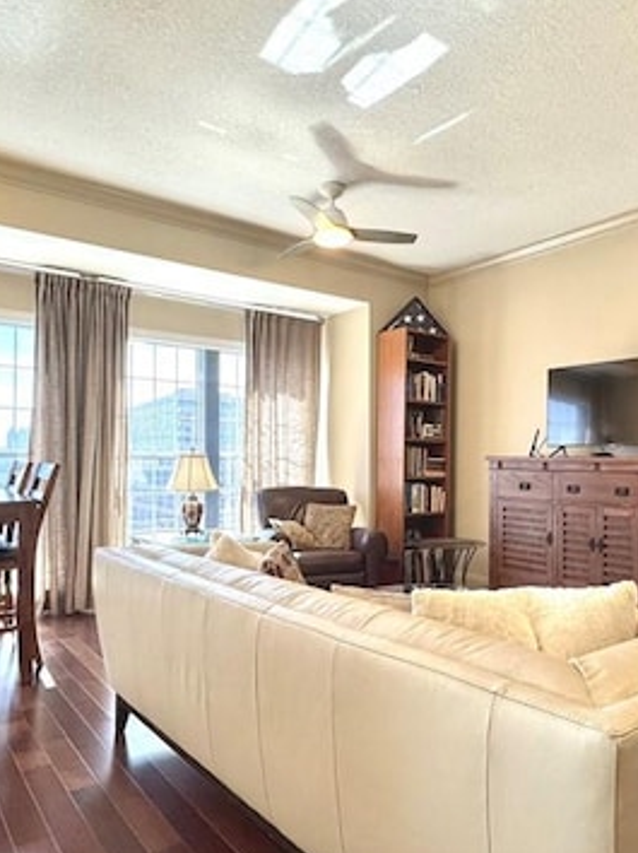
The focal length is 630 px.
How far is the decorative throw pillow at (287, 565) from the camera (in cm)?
224.6
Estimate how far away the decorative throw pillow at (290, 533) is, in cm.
469.5
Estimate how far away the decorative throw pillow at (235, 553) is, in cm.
238.7
